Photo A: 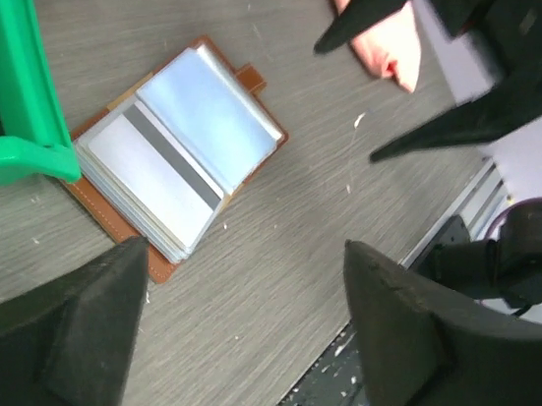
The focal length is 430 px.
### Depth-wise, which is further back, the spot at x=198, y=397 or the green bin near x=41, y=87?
The spot at x=198, y=397.

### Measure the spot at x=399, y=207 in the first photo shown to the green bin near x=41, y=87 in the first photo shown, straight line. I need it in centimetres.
37.6 cm.

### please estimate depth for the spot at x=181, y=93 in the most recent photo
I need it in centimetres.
28.8 cm.

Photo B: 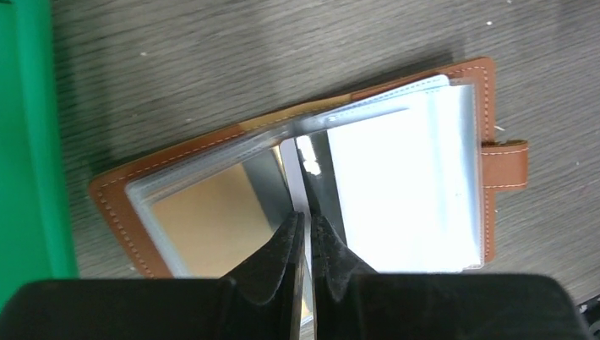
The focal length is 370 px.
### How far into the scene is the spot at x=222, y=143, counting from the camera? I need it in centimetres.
13.4 cm.

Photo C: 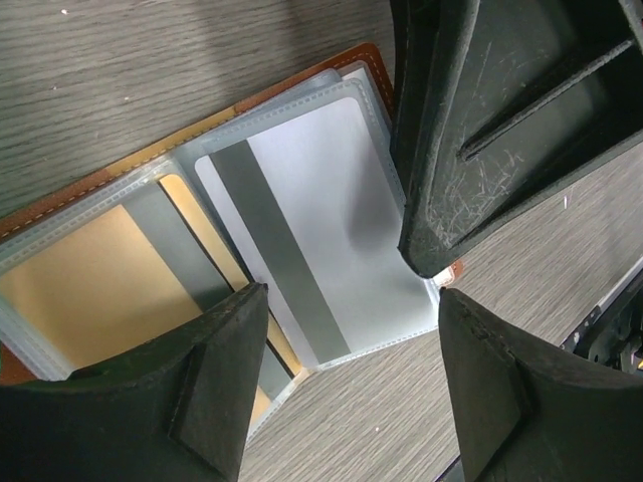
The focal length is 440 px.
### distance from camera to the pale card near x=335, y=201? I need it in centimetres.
14.3 cm.

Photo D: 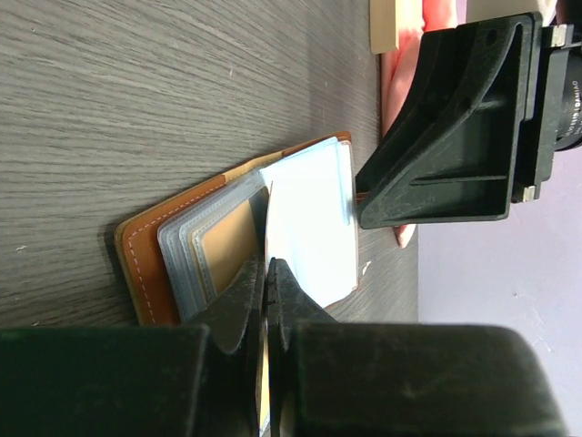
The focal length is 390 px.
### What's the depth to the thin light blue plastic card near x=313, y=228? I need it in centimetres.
20.1 cm.

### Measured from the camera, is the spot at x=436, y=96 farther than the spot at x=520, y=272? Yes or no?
No.

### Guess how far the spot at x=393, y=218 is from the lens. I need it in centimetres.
22.3 cm.

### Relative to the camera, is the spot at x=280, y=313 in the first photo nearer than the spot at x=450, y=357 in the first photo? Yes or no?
No.

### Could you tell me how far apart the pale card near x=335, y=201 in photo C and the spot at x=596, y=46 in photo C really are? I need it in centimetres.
8.5 cm.

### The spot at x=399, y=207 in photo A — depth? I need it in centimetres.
47.5 cm.

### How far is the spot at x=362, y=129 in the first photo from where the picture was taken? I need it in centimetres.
46.3 cm.

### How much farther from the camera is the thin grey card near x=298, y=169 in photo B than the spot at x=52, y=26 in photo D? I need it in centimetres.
4.5 cm.

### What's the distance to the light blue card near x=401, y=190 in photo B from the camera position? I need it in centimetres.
15.5 cm.

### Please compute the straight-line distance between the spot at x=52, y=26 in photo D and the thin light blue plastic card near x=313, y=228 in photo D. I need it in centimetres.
13.8 cm.

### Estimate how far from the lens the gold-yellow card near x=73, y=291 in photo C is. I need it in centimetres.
11.9 cm.

